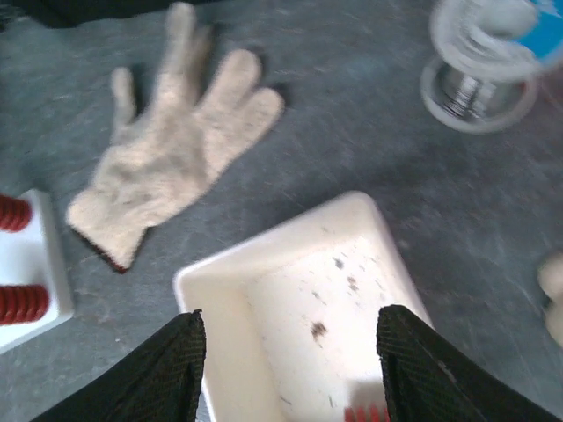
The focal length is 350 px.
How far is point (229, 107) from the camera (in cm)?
27.6
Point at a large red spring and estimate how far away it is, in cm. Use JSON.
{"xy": [24, 303], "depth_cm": 25.8}
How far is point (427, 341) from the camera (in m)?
0.070
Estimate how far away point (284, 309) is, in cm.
23.1
